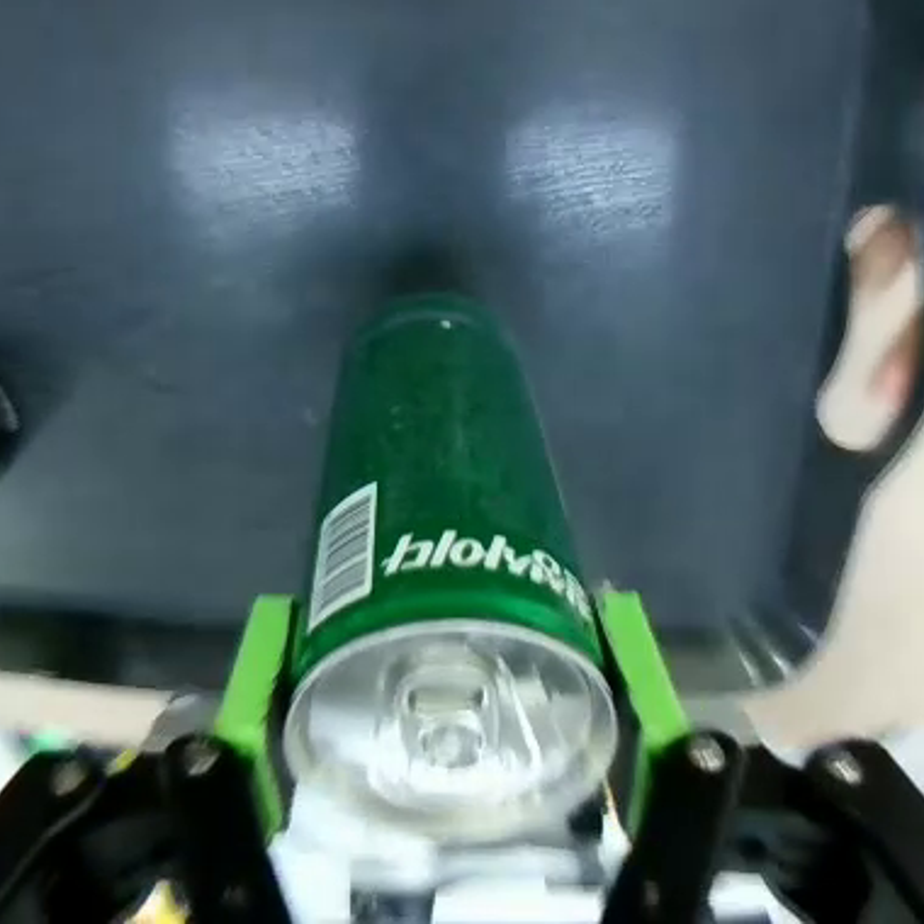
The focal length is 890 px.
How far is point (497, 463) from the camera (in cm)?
14.9
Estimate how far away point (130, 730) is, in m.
0.56
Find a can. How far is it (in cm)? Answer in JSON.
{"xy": [453, 718], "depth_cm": 11.4}
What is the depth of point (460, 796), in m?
0.12
